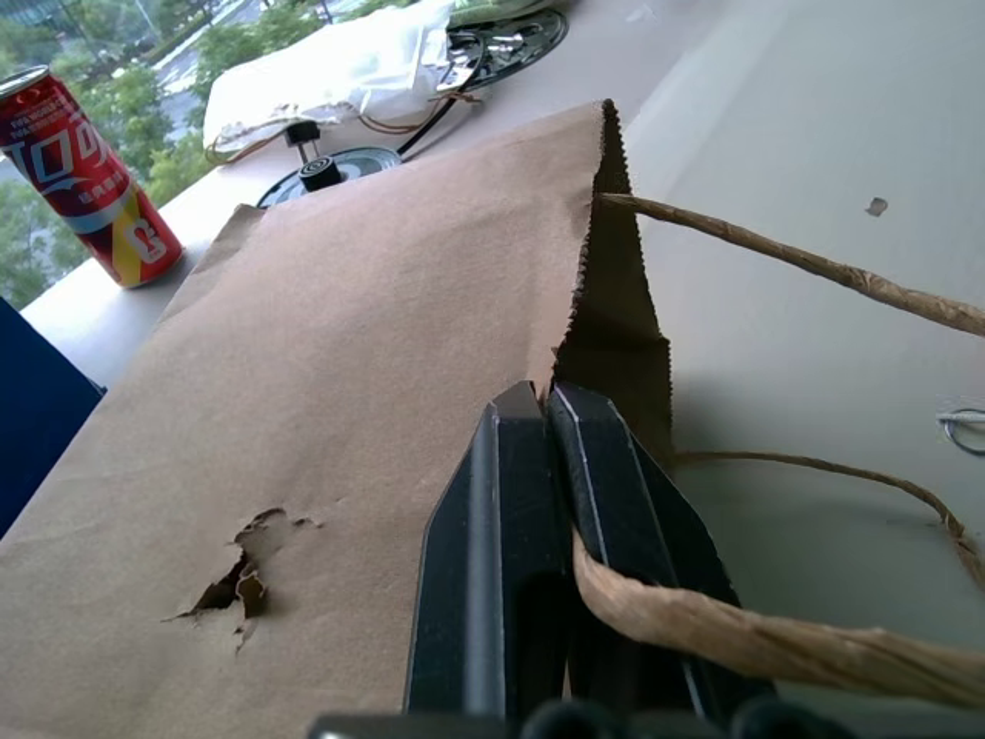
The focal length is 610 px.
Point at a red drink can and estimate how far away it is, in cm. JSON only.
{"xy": [86, 176], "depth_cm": 42.2}
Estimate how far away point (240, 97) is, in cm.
59.5
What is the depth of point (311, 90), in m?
0.542
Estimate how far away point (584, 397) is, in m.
0.086
